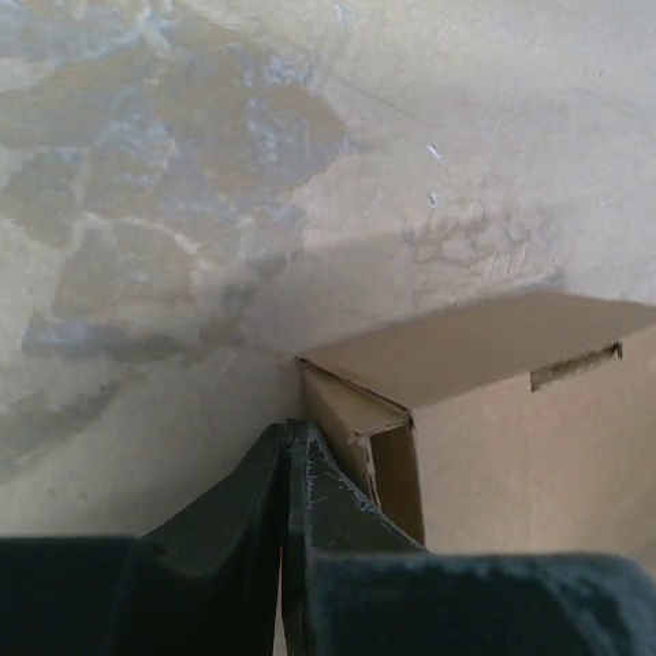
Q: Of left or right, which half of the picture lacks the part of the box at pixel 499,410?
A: Left.
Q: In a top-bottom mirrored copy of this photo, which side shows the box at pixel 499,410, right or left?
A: Right.
